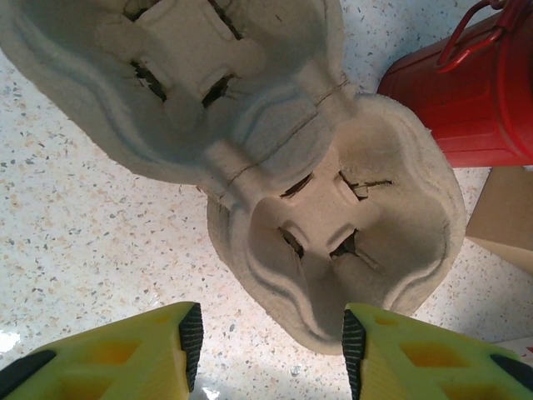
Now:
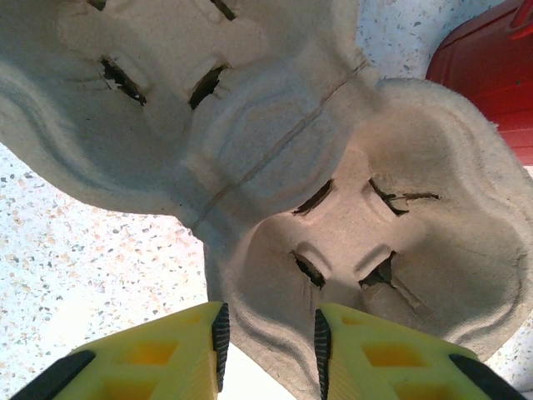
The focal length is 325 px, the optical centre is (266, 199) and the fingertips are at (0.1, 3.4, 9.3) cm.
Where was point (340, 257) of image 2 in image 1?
[316, 232]
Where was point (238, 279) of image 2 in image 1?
[249, 240]
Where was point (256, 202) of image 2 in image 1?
[268, 177]
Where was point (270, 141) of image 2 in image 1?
[281, 132]
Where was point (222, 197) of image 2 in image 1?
[244, 172]
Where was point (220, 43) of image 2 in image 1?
[229, 57]
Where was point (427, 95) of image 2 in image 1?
[387, 106]
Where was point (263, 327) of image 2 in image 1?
[268, 277]
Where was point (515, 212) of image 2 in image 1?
[442, 192]
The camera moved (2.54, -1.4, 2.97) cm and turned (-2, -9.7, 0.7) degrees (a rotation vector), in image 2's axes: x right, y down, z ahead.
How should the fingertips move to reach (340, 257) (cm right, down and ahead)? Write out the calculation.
Match in image 1: (316, 232)
Lens distortion: small
Corrected for the turn = (316, 232) rotated by (2, 9.7, -0.7) degrees = (375, 221)
Parallax in y = 221 - 257 = -36 px
Pixels from centre = 221 - 199 = 22 px
Depth = (focal length * move down - pixels from centre * move ahead) / parallax = (325 * (-1.4) - 22 * 2.97) / (-36) = (-455 - 65.34) / (-36) = -520.34 / (-36) = 14.5 cm
Right of the camera = (x - centre x) * depth / focal length = (340 - 266) * 14.5 / 325 = 3.3 cm
Down from the camera = (y - centre y) * depth / focal length = (257 - 199) * 14.5 / 325 = 2.6 cm
Offset = (right, down, depth) - fingertips = (3.3, 2.6, 14.5) - (0.1, 3.4, 9.3) = (3.2, -0.8, 5.2) cm
Between the fingers? no
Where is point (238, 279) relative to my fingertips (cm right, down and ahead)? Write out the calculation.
Match in image 1: (249, 240)
Lens distortion: small
Corrected for the turn = (249, 240) rotated by (2, 9.7, -0.7) degrees = (305, 229)
Parallax in x = 305 - 238 = 67 px
Pixels from centre = 305 - 266 = 39 px
Depth = (focal length * move right - pixels from centre * move ahead) / parallax = (325 * 2.54 - 39 * 2.97) / 67 = (825.5 - 115.83) / 67 = 709.67 / 67 = 10.6 cm
Right of the camera = (x - centre x) * depth / focal length = (238 - 266) * 10.6 / 325 = -0.9 cm
Down from the camera = (y - centre y) * depth / focal length = (279 - 199) * 10.6 / 325 = 2.6 cm
Offset = (right, down, depth) - fingertips = (-0.9, 2.6, 10.6) - (0.1, 3.4, 9.3) = (-1.0, -0.8, 1.3) cm
Between the fingers? maybe
